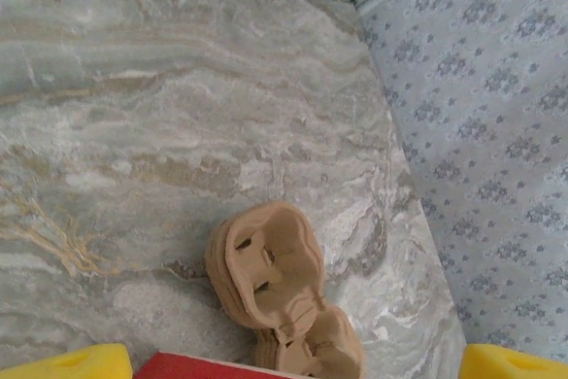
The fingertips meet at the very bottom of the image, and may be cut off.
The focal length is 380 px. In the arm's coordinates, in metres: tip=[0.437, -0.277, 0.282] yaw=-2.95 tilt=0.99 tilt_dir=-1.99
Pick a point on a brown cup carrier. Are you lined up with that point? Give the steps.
Brown cup carrier: at (263, 259)
Spot straight below the gripper: (63, 349)
Gap right in the image ≈ 0.161 m
Gap up in the image ≈ 0.086 m
Image right, in the arm's axes = (cos(yaw), sin(yaw)) = (cos(-2.95), sin(-2.95)) = (-0.982, -0.190)
Image up, in the arm's axes = (-sin(yaw), cos(yaw)) = (0.190, -0.982)
Move = gap right · image right + gap up · image up = 0.161 · (-0.982, -0.190) + 0.086 · (0.190, -0.982) = (-0.142, -0.115) m
Goal = tip + move = (0.437, -0.277) + (-0.142, -0.115) = (0.295, -0.392) m
Distance to move = √((-0.142)² + (-0.115)²) = 0.183 m
Lined up (within 0.02 m)? 0.183 ≥ 0.02, so no
